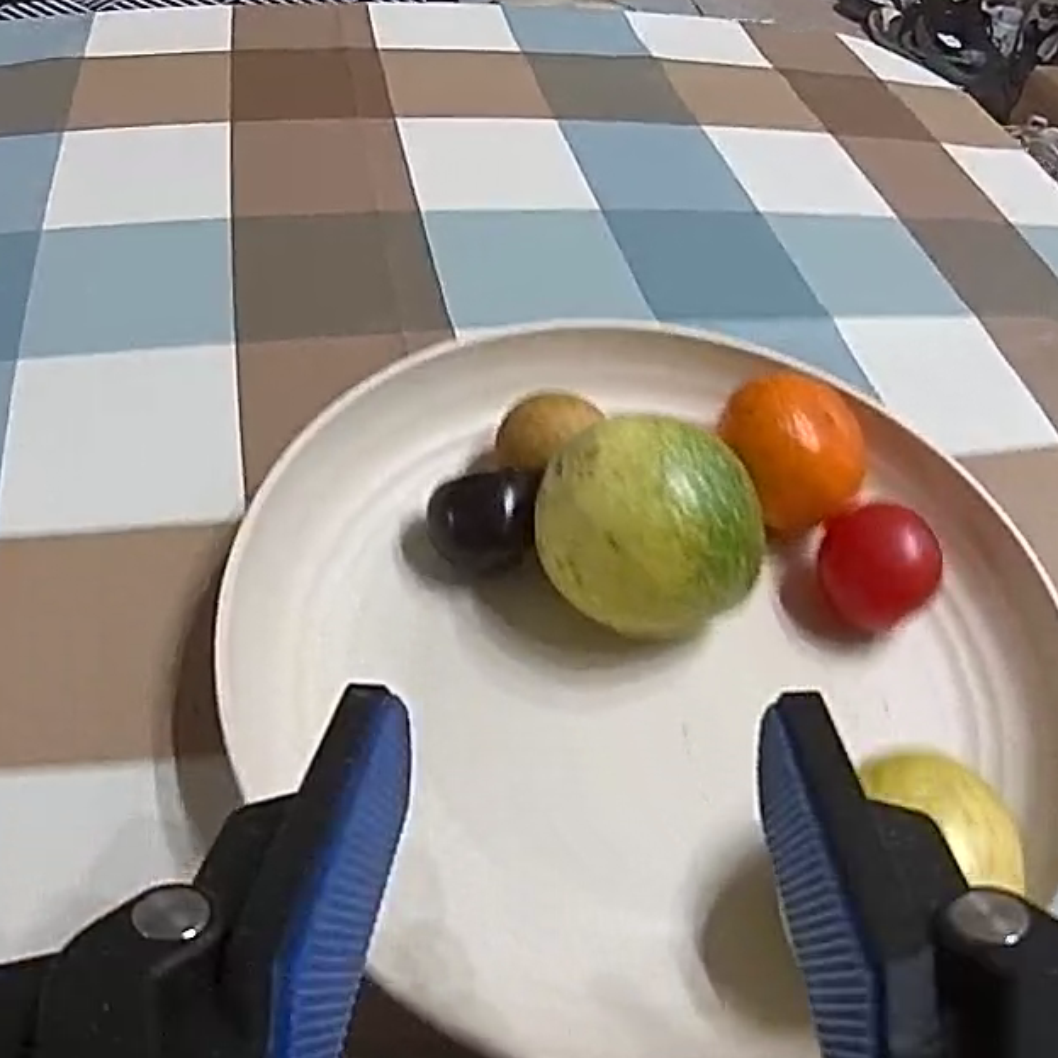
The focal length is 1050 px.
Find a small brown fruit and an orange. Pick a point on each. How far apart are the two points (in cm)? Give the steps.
Small brown fruit: at (547, 430), depth ≈ 28.8 cm
Orange: at (795, 449), depth ≈ 29.5 cm
Difference in the image plane ≈ 7.1 cm
Depth difference = 29.5 - 28.8 = 0.7 cm
Total distance = √(difference in the image plane² + depth difference²) = √(7.1² + 0.7²) = 7.1 cm
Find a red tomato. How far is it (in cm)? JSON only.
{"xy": [878, 564], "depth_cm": 28.2}
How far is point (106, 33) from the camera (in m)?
0.468
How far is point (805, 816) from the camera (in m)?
0.096
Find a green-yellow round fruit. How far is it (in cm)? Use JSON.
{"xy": [647, 523], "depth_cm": 24.8}
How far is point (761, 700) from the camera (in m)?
0.275
